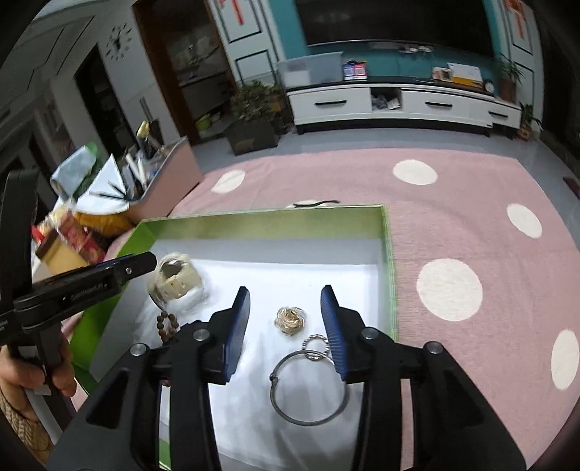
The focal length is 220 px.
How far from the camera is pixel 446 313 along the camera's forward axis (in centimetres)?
14.8

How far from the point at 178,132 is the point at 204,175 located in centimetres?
229.9

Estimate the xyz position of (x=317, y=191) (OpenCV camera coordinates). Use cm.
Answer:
(4.3, -6.2, 31.4)

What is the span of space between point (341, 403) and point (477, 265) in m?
0.185

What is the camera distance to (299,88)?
1.365m

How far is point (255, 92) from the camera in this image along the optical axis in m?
1.518

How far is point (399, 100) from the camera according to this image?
1.270 meters

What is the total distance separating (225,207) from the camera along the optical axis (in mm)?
342

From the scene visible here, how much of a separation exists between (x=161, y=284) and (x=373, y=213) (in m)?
0.213

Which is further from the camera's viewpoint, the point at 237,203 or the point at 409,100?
the point at 409,100

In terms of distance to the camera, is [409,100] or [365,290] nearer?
[365,290]

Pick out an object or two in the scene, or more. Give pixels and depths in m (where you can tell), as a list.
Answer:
- gold brooch [289, 319]: 0.176 m
- silver bangle [308, 390]
- small ring [315, 346]
- box [261, 215]: 0.188 m

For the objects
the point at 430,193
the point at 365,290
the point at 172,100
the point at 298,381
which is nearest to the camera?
the point at 298,381

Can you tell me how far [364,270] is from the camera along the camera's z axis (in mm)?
201

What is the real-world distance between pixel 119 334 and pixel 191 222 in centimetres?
16.7

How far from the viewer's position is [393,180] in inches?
11.52

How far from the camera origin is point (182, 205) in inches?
15.38

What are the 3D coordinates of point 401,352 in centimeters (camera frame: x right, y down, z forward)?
(4.2, 4.3, 6.5)
